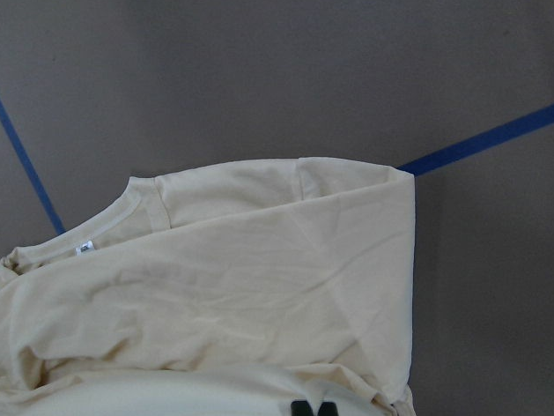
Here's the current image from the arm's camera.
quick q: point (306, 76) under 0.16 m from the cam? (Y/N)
N
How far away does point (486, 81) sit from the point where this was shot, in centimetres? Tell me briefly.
From the lens, point (486, 81) is about 23.4 cm away.
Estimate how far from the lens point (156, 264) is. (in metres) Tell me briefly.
Point (156, 264) has a depth from the camera of 0.320 m.
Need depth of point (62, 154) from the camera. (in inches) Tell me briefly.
In camera coordinates, point (62, 154) has a depth of 13.2 in.
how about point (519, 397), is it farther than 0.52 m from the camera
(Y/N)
N
